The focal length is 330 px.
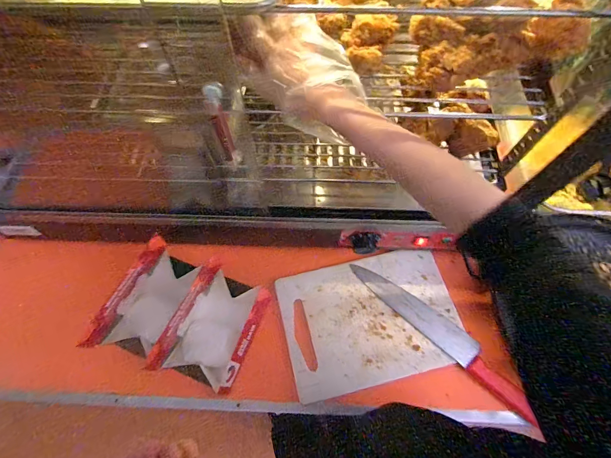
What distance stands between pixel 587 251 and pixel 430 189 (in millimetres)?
467

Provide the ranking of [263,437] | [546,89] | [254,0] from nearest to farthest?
[254,0] < [546,89] < [263,437]

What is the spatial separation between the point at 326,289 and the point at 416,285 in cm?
16.4

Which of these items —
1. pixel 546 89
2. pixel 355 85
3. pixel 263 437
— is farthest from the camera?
pixel 263 437

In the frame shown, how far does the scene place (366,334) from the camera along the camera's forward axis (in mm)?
562

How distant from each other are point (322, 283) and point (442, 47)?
398 mm

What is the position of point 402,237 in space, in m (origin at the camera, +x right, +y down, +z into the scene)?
(0.165, 0.014, 0.561)

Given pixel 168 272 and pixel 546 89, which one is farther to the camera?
pixel 168 272

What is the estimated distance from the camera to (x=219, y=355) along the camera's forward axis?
524mm

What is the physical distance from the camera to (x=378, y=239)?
0.564 m

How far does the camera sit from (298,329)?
56.5 centimetres

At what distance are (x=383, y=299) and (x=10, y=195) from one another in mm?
620

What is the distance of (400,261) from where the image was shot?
24.32 inches

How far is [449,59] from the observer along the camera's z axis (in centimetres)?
35.6

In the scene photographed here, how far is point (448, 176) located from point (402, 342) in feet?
1.145

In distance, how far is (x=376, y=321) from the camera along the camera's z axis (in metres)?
0.571

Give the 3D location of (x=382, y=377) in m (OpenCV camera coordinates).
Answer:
(0.125, 0.241, 0.534)

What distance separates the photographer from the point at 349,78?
1.116 ft

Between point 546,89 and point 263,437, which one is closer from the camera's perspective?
point 546,89

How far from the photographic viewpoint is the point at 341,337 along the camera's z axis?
0.561 m

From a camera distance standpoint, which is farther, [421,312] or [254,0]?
[421,312]

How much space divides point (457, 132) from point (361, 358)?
0.387 m

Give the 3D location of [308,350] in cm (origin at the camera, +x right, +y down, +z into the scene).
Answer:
(0.5, 20.4, 55.2)
